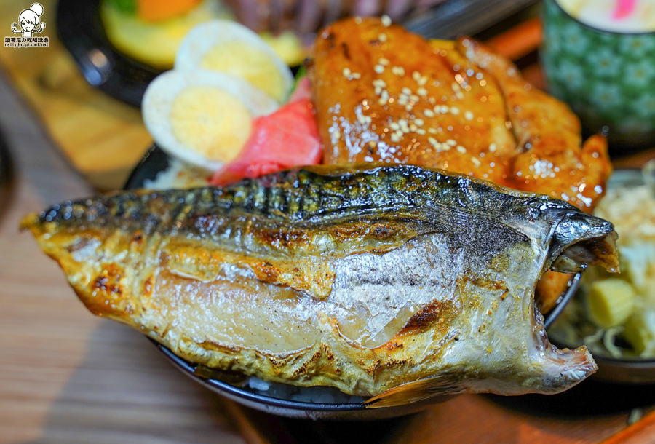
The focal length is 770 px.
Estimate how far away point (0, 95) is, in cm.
42.1
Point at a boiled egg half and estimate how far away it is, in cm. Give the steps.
Position in the image: (202, 114)
Opposite edges: (143, 113), (276, 108)
Apparent span = sqrt((276 - 143)^2 + (113 - 108)^2) = 133 px
Actual span: about 5.6 cm
Depth = focal length * actual span / apparent span = 770 * 5.6 / 133 = 32.4 cm
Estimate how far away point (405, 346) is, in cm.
22.2
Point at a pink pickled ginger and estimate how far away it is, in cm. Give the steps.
Position in the image: (278, 140)
Opposite edges: (212, 184), (313, 111)
Apparent span = sqrt((313 - 212)^2 + (184 - 111)^2) = 125 px
Actual span: about 4.9 cm
Depth = focal length * actual span / apparent span = 770 * 4.9 / 125 = 30.2 cm
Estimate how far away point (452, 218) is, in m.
0.229
